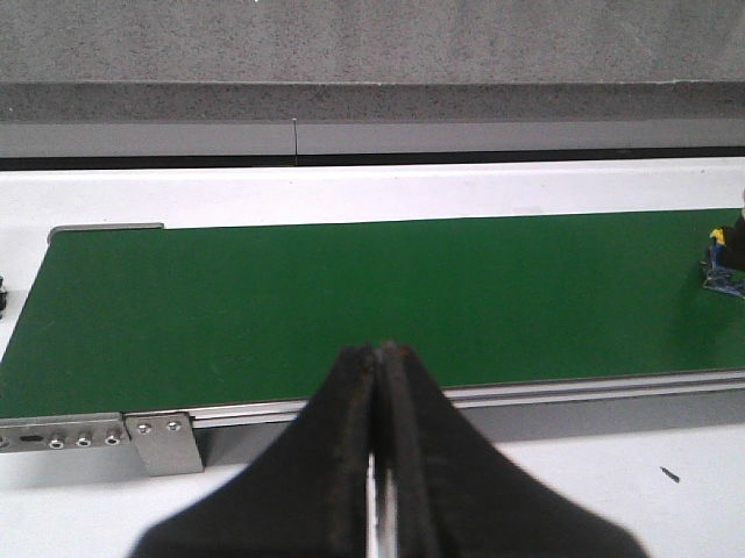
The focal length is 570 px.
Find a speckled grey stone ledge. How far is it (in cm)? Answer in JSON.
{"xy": [29, 104], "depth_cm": 51.4}
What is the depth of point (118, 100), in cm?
52.1
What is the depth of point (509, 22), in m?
0.652
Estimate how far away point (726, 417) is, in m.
0.409
